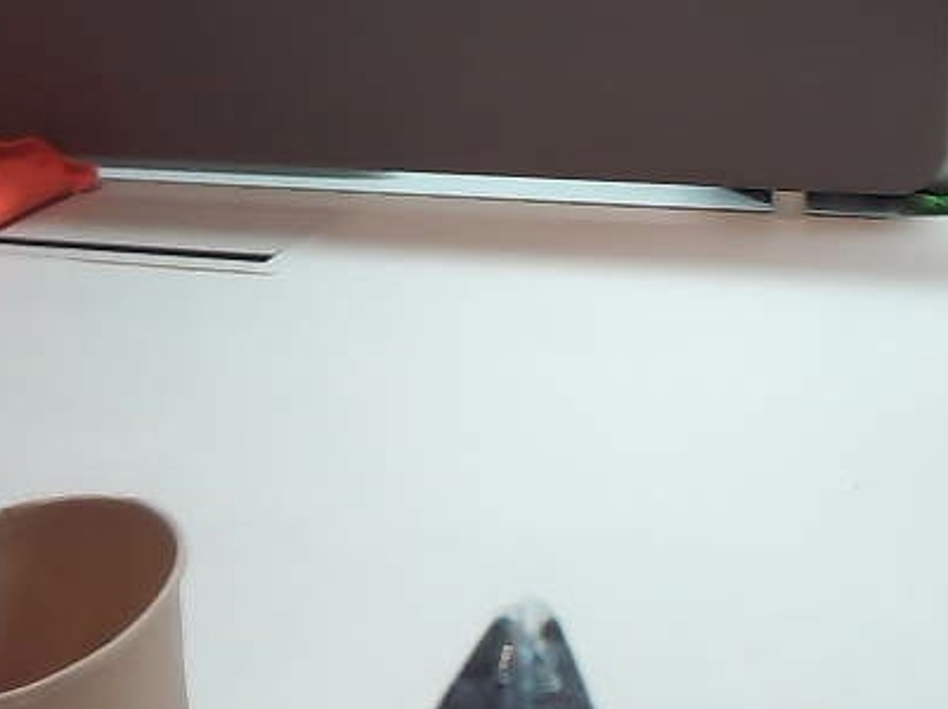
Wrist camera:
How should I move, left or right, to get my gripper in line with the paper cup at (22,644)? left
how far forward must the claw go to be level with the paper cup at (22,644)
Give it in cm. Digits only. 12.1
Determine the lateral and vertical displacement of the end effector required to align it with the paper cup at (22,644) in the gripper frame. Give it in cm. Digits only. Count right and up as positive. (-15.7, -17.3)
